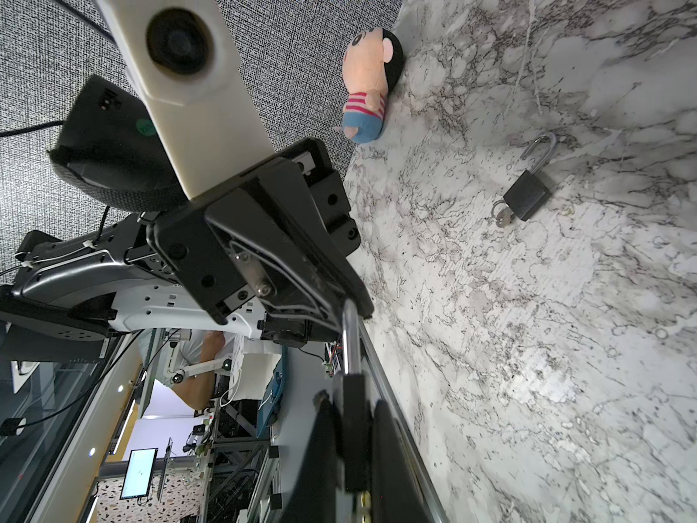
- Give the depth of the small black padlock @ (352, 408) relative to the camera.
- Around 84 millimeters
- In this picture, how far from the camera is the point at (579, 423)?
- Around 185 millimeters
- how far between the point at (579, 423) and the small black padlock @ (352, 408)
- Around 189 millimeters
- Would you say the point at (346, 310) is behind the point at (64, 82), depth-wise, from the camera's view? True or false?
- False
